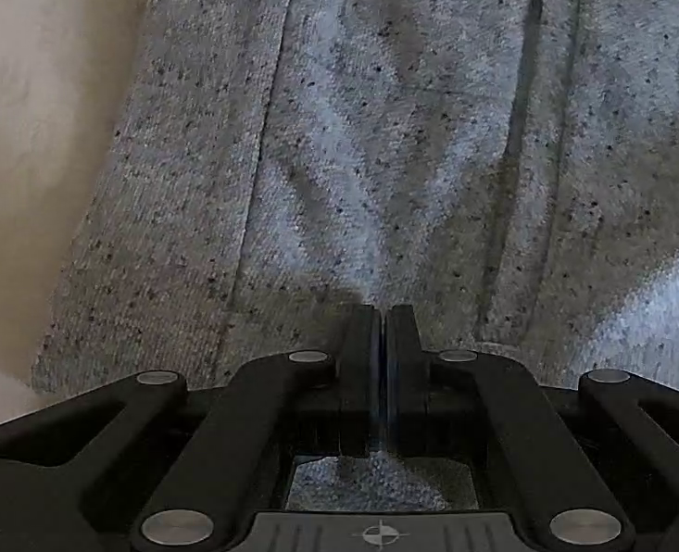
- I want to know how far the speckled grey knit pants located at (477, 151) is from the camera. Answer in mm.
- roughly 167 mm
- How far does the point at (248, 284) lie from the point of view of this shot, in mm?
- roughly 161 mm
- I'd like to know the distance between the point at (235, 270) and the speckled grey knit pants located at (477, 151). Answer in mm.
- roughly 66 mm
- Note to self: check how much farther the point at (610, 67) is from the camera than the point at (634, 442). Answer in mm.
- roughly 94 mm
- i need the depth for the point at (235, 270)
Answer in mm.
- roughly 162 mm
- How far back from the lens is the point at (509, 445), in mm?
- roughly 77 mm
